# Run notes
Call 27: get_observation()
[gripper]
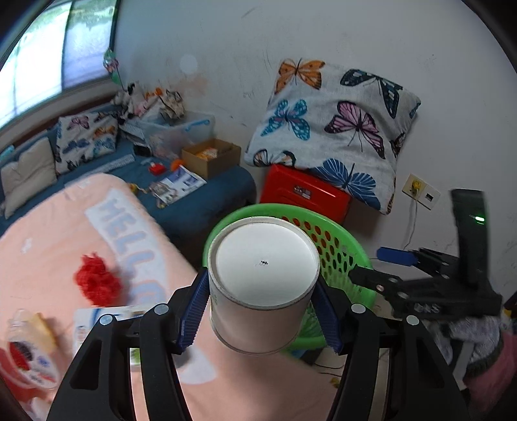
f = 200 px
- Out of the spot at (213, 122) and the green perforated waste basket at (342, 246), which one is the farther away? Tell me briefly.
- The spot at (213, 122).
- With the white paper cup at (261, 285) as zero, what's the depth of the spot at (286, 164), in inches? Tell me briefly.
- Close to 21.0 inches.
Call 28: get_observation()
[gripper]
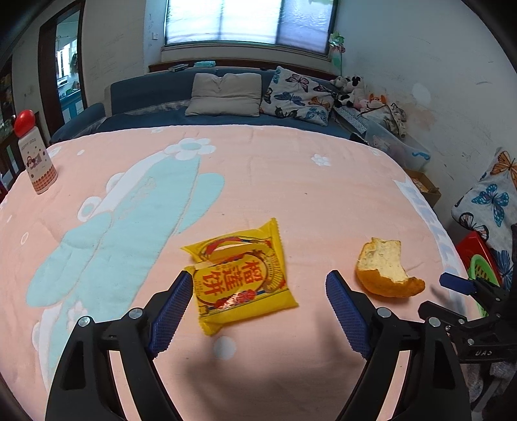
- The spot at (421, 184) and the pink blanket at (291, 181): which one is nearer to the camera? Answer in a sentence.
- It looks like the pink blanket at (291, 181) is nearer.
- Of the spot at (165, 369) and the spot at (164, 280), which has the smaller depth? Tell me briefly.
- Closer: the spot at (165, 369)
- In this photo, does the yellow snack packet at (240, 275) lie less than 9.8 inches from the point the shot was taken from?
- Yes.
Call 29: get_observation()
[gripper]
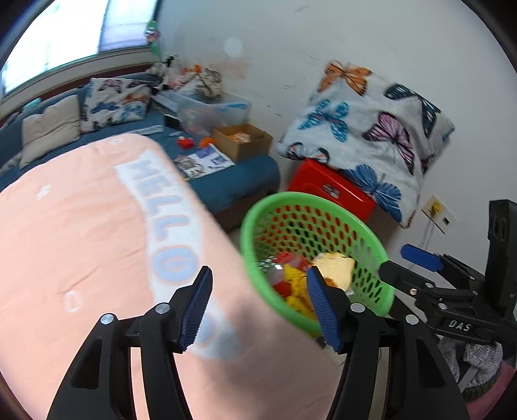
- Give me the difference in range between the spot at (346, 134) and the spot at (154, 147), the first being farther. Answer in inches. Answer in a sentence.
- My estimate is 7.7 inches.
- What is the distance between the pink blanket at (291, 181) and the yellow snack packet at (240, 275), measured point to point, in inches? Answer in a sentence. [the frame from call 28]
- The distance is about 7.6 inches.
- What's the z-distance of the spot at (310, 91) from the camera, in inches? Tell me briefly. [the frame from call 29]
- Estimated at 30.4 inches.
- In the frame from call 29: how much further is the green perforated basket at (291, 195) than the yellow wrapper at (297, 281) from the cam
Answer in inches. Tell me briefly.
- Roughly 4.2 inches.
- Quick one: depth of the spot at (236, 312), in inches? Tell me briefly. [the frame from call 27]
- Depth: 3.2 inches.
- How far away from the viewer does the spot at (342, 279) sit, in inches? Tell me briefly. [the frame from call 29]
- Depth: 13.1 inches.
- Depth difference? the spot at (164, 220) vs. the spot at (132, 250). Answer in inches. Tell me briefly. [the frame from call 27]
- By about 18.7 inches.
